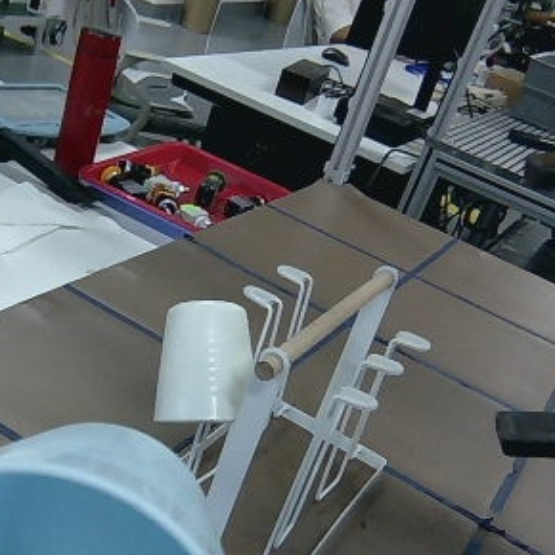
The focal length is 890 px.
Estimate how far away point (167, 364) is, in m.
0.624
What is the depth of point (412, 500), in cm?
77.9
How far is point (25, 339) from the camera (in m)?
0.830
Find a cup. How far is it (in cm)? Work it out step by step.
Location: (207, 349)
Opposite edges: (203, 301), (203, 420)
Span in the image = 420 - 301 = 119 px
Actual span ≈ 8.4 cm
Depth = focal length · actual span / span in the image = 890 · 8.4 / 119 = 62.8 cm
